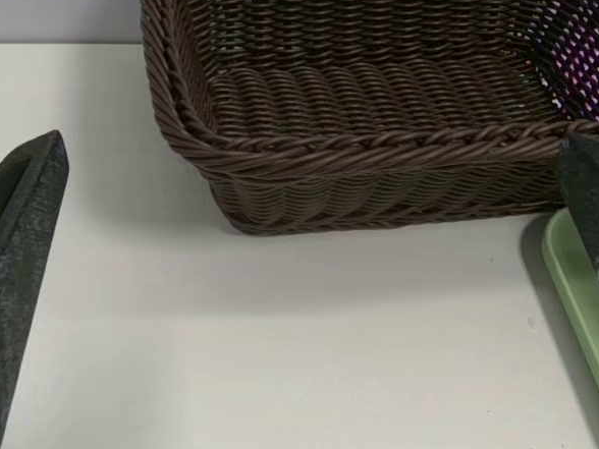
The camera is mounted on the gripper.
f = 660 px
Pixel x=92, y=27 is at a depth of 44.6 centimetres.
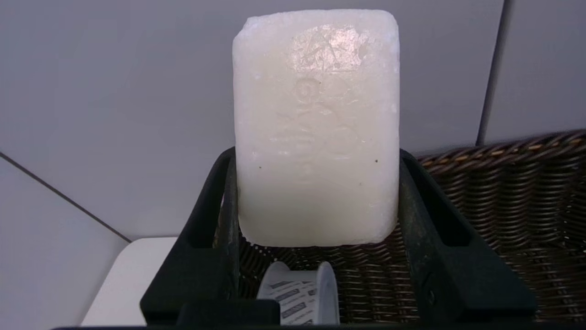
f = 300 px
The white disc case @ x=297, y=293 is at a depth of 16.3 centimetres.
